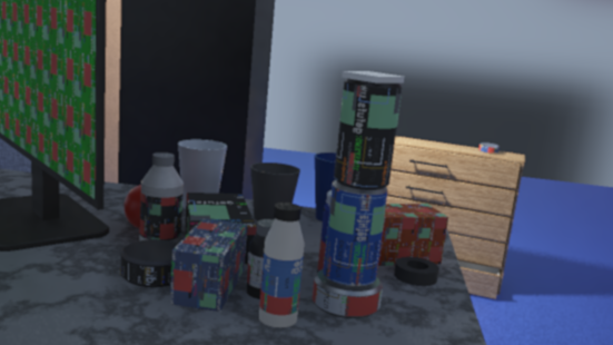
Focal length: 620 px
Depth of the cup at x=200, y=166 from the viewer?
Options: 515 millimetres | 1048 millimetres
1048 millimetres
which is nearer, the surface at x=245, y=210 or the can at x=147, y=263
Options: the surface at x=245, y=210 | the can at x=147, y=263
the can at x=147, y=263
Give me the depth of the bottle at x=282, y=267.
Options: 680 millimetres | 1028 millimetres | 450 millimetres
680 millimetres
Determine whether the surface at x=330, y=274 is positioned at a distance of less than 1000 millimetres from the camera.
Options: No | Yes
Yes
